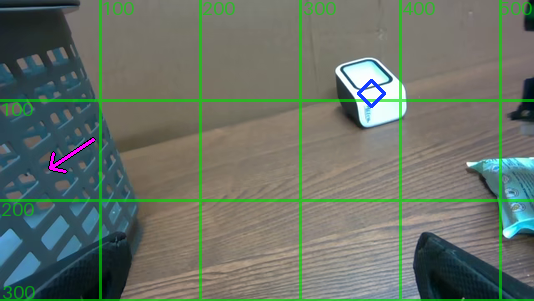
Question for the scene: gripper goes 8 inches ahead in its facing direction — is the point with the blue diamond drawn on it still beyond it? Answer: yes
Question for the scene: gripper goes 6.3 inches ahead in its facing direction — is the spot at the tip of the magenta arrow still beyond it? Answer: no
